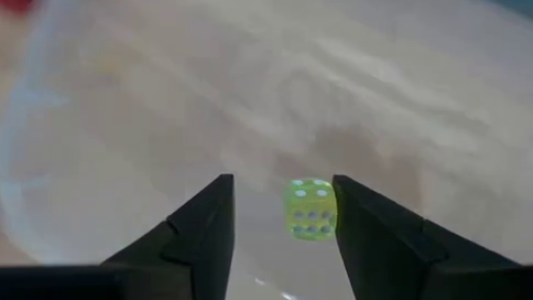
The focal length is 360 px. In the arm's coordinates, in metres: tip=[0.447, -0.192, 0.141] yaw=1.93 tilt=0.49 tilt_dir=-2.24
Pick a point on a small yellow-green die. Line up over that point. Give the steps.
Small yellow-green die: at (309, 207)
Going straight down, the gripper lands at: (288, 190)
Error right in the image ≈ 0.007 m
Error up in the image ≈ -0.005 m
Image right, in the arm's axes = (cos(yaw), sin(yaw)) = (cos(1.93), sin(1.93)) = (-0.352, 0.936)
Image up, in the arm's axes = (-sin(yaw), cos(yaw)) = (-0.936, -0.352)
Move = error right × image right + error up × image up = 0.007 × (-0.352, 0.936) + (-0.005) × (-0.936, -0.352) = (0.002, 0.008) m
New position = tip + move = (0.447, -0.192) + (0.002, 0.008) = (0.449, -0.184) m
Length of the move = √(0.002² + 0.008²) = 0.008 m
Lined up before moving (within 0.02 m)? 0.008 < 0.02, so yes
